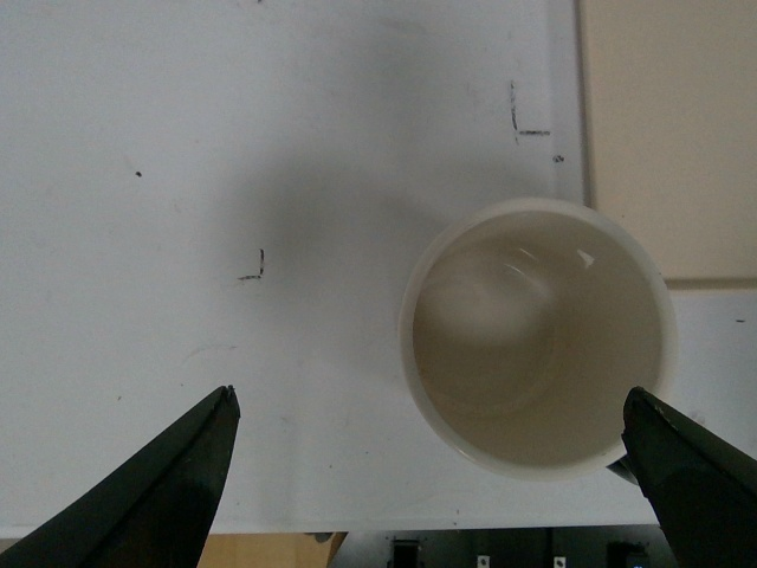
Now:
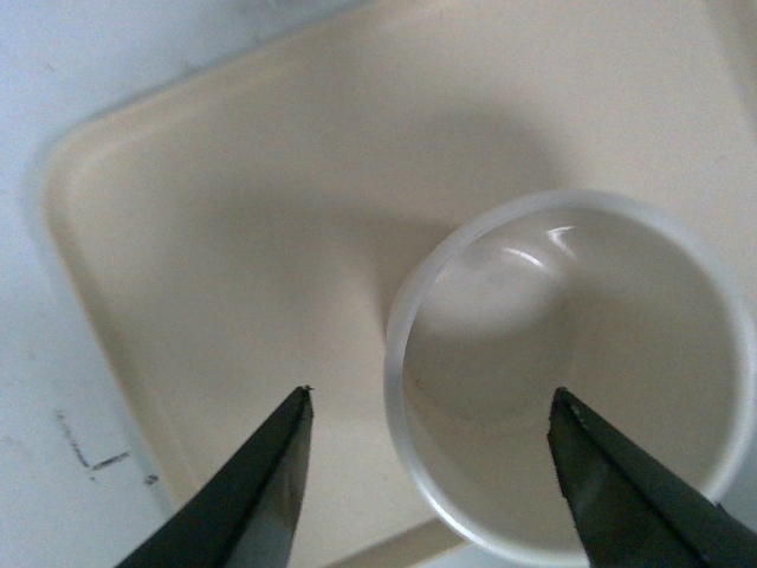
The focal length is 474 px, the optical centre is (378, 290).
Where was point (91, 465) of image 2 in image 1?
[521, 129]
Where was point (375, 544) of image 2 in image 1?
[707, 272]
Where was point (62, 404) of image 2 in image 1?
[518, 78]
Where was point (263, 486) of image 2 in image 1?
on the gripper
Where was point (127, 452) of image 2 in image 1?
[550, 130]
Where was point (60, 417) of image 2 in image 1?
[513, 87]
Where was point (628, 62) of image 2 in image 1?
out of view
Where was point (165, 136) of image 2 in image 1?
out of view
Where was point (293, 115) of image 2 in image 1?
out of view
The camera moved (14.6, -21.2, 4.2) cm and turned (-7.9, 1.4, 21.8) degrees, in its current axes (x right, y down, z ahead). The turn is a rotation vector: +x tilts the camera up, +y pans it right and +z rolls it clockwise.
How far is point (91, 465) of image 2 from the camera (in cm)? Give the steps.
Same point in image 1: (521, 129)
Lens distortion: small
Corrected for the turn = (521, 129) rotated by (7.9, -1.4, -21.8) degrees = (431, 11)
Shift in y = 11 - 465 = -454 px
Pixels from centre = 11 - 290 = -279 px
Depth = (focal length * move down - pixels from centre * move ahead) / shift = (474 * (-21.2) - (-279) * 4.2) / (-454) = (-10048.8 - (-1171.8)) / (-454) = -8877 / (-454) = 19.6 cm
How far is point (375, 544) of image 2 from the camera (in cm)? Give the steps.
Same point in image 1: (707, 272)
Lens distortion: small
Corrected for the turn = (707, 272) rotated by (7.9, -1.4, -21.8) degrees = (658, 86)
Shift in y = 86 - 544 = -458 px
Pixels from centre = 86 - 290 = -204 px
Depth = (focal length * move down - pixels from centre * move ahead) / shift = (474 * (-21.2) - (-204) * 4.2) / (-458) = (-10048.8 - (-856.8)) / (-458) = -9192 / (-458) = 20.1 cm
